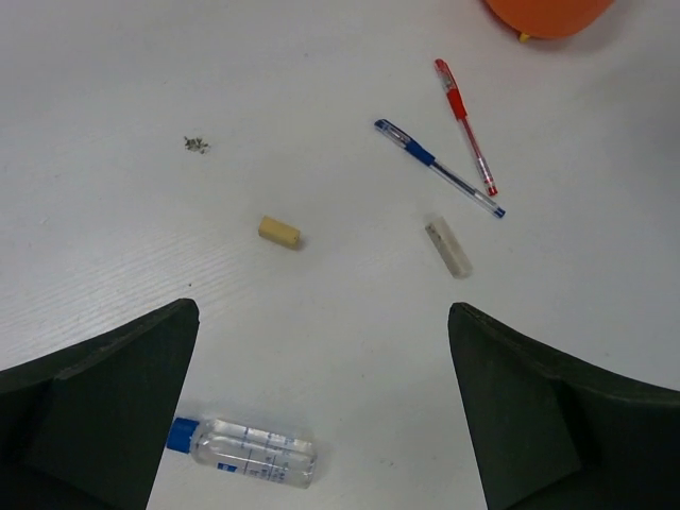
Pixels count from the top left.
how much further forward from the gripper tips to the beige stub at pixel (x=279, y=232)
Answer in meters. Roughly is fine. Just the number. 0.15
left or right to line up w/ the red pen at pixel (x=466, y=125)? right
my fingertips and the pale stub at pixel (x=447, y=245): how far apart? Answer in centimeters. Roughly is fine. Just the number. 24
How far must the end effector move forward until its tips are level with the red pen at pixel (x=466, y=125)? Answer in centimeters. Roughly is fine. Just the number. 28
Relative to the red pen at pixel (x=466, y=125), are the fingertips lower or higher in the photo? lower
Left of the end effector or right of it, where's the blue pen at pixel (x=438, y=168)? right
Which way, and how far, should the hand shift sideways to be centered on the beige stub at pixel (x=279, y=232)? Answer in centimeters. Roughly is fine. left by 4
